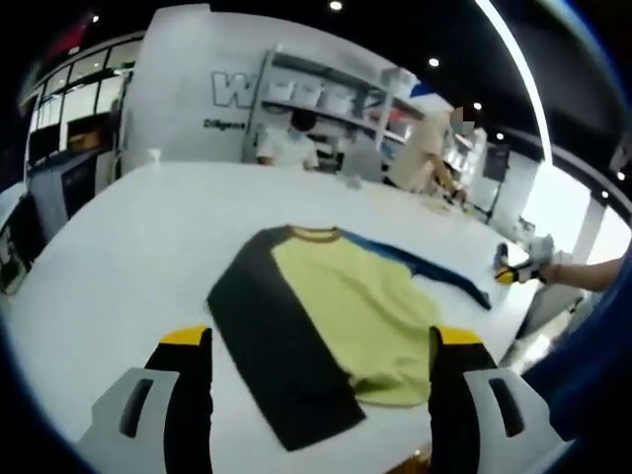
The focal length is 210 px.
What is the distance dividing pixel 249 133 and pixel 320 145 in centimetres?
92.5

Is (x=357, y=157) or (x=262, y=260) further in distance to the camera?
(x=357, y=157)

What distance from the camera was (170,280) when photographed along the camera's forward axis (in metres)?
0.26

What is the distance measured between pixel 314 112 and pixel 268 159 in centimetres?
90.3

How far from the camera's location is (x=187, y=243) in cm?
34.5

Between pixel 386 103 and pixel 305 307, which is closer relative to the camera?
pixel 305 307

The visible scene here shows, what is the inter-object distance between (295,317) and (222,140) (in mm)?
2715

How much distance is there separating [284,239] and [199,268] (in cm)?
18.9

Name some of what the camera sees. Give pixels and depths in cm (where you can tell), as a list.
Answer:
- garment (336,316): 28.2 cm
- white table (118,247)
- seated person (288,141): 167.5 cm
- standing person (427,147): 126.5 cm
- blue sleeve (434,272): 46.4 cm

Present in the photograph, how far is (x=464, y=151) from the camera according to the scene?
11.284 feet

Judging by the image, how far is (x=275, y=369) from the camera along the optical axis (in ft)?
0.62

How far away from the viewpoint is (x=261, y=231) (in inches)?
17.32

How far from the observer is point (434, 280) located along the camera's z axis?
442 mm

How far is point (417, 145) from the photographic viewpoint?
1332 mm

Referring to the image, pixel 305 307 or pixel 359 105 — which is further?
pixel 359 105

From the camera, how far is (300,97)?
74.70 inches

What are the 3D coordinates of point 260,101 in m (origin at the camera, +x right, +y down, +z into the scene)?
(-0.623, -1.394, 1.759)

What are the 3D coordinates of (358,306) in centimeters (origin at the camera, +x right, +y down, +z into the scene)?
(5.9, 10.7, 31.2)
